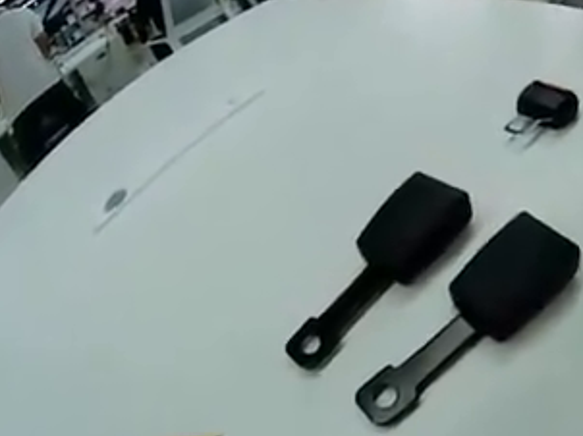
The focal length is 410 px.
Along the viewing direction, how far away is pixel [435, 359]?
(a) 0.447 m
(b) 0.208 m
(b)

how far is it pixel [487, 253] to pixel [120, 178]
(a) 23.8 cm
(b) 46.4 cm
(b)

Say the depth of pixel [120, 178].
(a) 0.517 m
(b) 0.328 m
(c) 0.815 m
(a)

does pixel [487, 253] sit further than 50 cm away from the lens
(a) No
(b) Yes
(a)

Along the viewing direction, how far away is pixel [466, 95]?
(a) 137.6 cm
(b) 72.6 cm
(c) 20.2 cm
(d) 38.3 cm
(d)

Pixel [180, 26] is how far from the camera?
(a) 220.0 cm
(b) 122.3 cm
(a)

